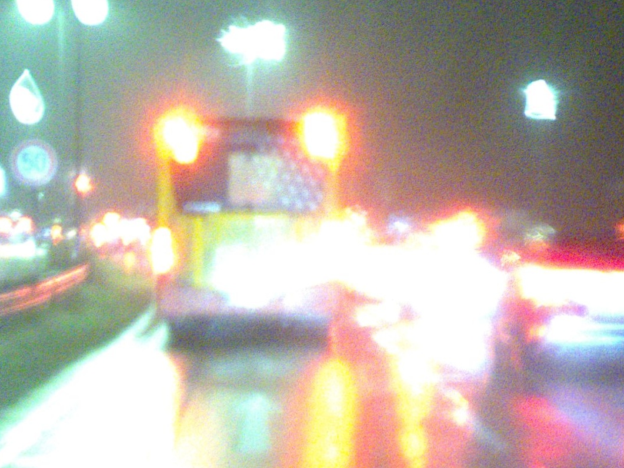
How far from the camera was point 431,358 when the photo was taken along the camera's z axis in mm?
34017

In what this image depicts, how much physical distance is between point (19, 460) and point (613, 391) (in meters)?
8.21

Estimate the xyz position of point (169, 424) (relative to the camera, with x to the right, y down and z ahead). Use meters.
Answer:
(-1.92, 2.55, 27.07)

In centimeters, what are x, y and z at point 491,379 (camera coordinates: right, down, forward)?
(301, 243, 3375)

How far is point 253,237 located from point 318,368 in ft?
6.46

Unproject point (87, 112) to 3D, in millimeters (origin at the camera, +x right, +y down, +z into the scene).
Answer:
(-3698, -1994, 33235)

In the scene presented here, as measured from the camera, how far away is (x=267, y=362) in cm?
2705

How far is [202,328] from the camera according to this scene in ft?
88.6

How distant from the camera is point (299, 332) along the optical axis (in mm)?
27224

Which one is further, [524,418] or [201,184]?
[201,184]

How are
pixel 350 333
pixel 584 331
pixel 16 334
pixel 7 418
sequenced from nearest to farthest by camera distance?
pixel 7 418 → pixel 584 331 → pixel 16 334 → pixel 350 333

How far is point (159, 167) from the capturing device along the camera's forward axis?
3320 cm

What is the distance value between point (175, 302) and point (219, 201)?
147 cm

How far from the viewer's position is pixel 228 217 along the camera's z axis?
27056mm

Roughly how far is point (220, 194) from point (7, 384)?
781 cm

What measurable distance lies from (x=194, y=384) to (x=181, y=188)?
262cm

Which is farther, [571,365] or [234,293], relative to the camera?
[234,293]

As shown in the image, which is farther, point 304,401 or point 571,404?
point 304,401

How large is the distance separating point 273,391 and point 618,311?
7312mm

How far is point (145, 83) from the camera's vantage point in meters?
33.3

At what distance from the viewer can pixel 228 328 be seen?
27.1 m

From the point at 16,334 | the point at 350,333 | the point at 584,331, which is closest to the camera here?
the point at 584,331

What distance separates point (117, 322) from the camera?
3256 cm
